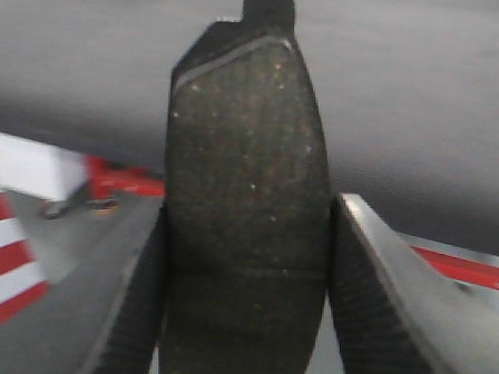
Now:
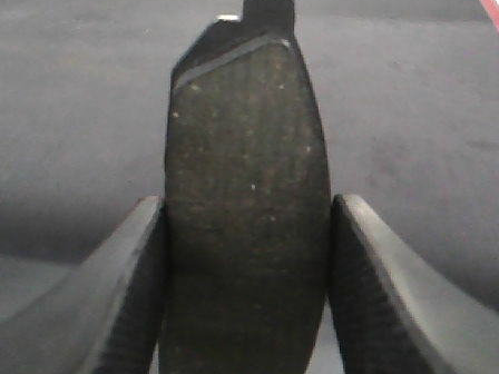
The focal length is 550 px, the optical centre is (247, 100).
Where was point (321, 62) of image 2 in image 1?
[483, 52]
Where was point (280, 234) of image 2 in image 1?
moved
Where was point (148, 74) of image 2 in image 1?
[320, 49]
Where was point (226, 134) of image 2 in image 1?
moved
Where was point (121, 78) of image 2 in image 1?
hidden
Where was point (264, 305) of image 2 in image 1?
moved
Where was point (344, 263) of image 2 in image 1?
on the gripper
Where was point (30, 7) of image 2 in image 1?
out of view
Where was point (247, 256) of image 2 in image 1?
moved
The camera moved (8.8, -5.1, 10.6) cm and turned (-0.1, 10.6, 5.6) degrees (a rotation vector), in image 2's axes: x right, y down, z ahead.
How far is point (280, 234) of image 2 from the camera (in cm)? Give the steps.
In image 1: it moved, so can't triangulate
Estimated depth ≈ 11.8 cm
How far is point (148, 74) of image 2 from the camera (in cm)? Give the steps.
In image 1: (320, 49)
Lens distortion: small
Corrected for the turn = (320, 49) rotated by (0.1, -10.6, -5.6) degrees = (213, 46)
Shift in x = 213 − 148 = 65 px
Pixels from centre = 213 − 247 = -34 px
Depth = (focal length × move right − pixels from centre × move ahead) / shift = (550 × 8.8 − (-34) × 10.6) / 65 = (4840 − (-360.4)) / 65 = 5200.4 / 65 = 80.0 cm
